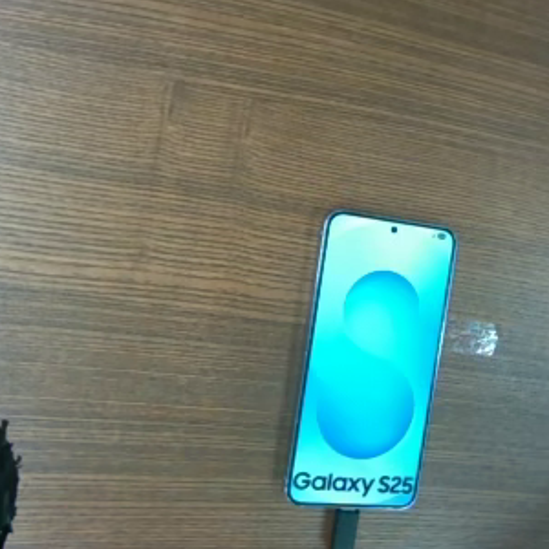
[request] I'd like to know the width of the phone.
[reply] Roughly 6.8 cm.
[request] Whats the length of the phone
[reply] My estimate is 14.4 cm.
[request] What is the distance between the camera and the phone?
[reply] I'd estimate 29.4 cm.
